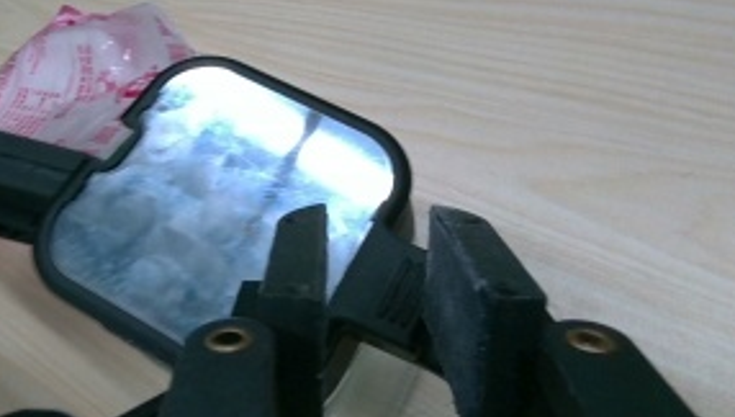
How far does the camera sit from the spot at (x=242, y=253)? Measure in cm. Approximately 13.5 centimeters.
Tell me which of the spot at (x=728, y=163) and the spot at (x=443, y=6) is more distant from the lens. The spot at (x=443, y=6).
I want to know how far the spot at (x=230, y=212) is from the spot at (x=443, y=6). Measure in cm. Approximately 21.6 centimeters.
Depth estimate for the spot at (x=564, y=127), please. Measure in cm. Approximately 24.7 centimeters.
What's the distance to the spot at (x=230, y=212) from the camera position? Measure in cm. Approximately 13.9 centimeters.
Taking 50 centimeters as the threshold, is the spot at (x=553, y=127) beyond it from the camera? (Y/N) N.
